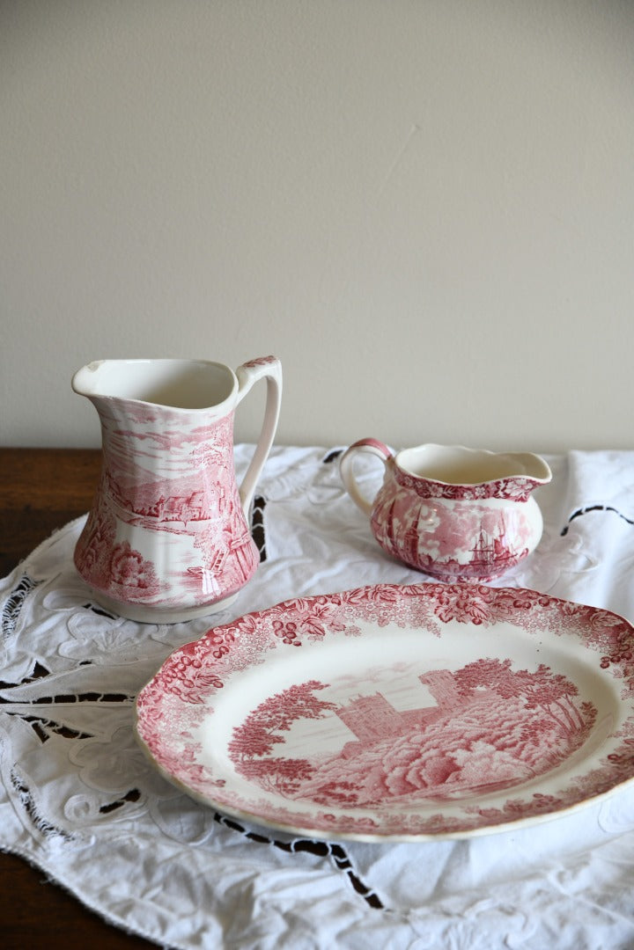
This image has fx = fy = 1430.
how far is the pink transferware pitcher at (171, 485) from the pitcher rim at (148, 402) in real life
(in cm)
Roughly 5.6 centimetres in a straight line.
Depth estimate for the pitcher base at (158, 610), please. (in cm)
Around 88.9 centimetres.
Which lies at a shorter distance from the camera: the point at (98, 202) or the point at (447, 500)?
The point at (447, 500) is the nearer one.
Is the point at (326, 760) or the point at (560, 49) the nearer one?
The point at (326, 760), I think.
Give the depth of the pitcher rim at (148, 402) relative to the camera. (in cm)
87.7 centimetres.
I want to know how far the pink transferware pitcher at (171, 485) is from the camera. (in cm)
86.1 centimetres.
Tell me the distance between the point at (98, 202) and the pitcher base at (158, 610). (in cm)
Looks like 37.1 centimetres.
